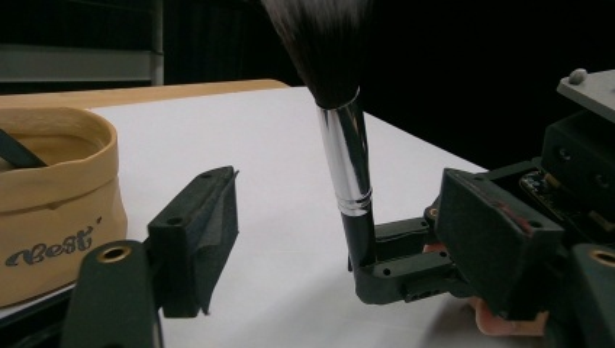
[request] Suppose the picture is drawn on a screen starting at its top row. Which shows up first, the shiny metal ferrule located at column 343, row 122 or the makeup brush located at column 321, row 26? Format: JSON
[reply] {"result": "the makeup brush"}
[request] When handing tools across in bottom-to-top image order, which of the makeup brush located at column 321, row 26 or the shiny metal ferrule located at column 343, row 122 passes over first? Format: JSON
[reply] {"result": "the shiny metal ferrule"}
